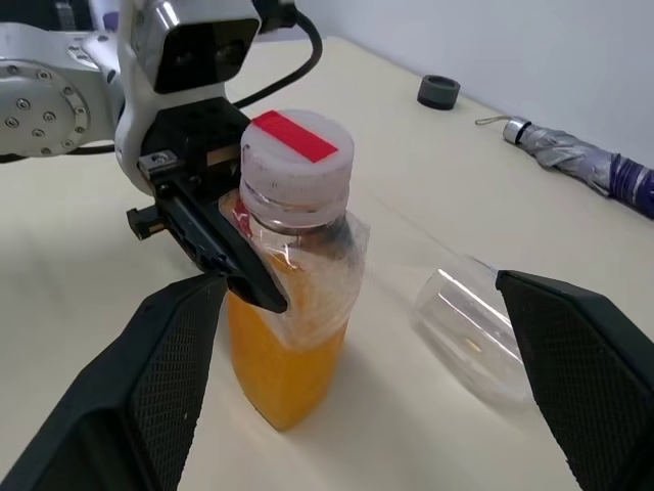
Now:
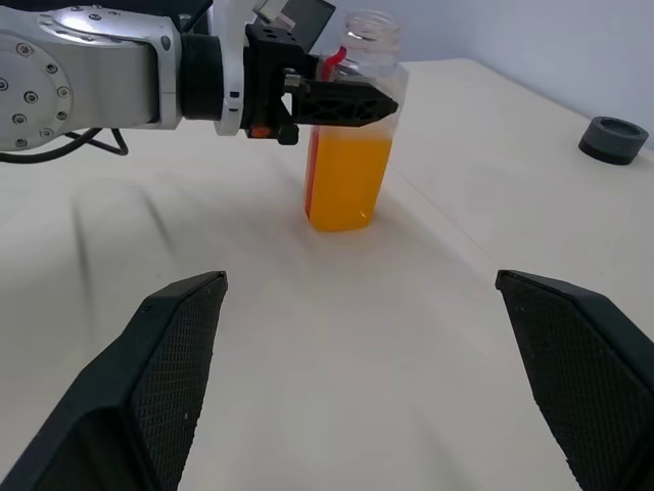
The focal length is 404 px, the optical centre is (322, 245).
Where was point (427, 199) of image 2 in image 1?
hidden
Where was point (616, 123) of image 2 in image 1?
[439, 79]
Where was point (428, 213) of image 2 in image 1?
hidden
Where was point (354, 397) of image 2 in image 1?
hidden
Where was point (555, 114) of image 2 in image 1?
[404, 77]
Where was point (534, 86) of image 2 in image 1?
[390, 56]
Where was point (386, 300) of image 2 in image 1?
hidden
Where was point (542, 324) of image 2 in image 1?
on the gripper
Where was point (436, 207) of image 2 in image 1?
hidden
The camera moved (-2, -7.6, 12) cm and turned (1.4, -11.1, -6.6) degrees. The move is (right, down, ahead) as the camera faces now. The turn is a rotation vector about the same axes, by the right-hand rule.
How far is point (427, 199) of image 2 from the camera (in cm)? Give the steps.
In image 1: hidden, so can't triangulate
Depth ≈ 40.4 cm
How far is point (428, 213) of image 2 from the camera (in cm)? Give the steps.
In image 1: hidden, so can't triangulate
Depth ≈ 38.7 cm
